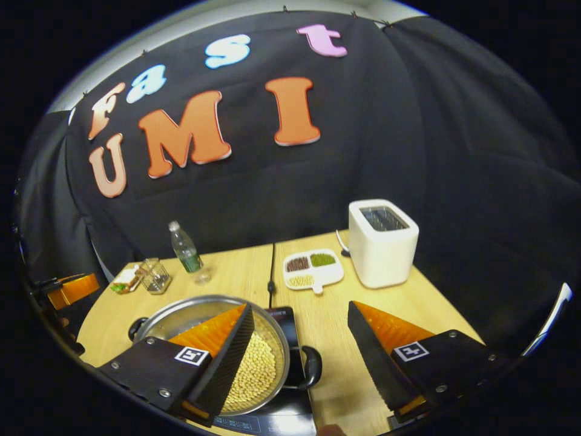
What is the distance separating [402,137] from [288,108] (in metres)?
0.471

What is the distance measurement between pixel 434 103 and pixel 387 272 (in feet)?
2.549

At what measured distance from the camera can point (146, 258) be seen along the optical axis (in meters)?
0.765

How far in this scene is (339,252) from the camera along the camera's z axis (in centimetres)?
57.9

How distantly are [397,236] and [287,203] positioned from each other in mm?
472

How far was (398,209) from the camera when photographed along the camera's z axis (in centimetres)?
43.7

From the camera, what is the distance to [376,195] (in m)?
0.740

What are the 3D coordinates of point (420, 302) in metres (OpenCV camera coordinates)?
(0.286, 0.210, 0.318)

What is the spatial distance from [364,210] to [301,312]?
325 mm

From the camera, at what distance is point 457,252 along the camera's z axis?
22.78 inches

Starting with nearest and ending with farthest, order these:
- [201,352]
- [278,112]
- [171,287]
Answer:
1. [201,352]
2. [171,287]
3. [278,112]

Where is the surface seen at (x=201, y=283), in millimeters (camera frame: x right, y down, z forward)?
(-282, 232, 537)

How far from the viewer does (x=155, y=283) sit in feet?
1.669

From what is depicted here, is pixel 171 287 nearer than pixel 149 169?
Yes

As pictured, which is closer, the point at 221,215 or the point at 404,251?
the point at 404,251

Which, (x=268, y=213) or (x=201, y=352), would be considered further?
(x=268, y=213)

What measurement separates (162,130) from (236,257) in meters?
0.646

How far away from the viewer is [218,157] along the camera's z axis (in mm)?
648

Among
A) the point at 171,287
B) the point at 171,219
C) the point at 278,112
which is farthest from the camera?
the point at 171,219

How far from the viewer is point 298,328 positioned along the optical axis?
339mm

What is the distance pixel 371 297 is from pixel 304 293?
0.161 metres

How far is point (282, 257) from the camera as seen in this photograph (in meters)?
0.625

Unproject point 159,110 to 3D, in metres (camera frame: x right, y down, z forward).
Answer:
(-0.534, -0.496, 0.531)
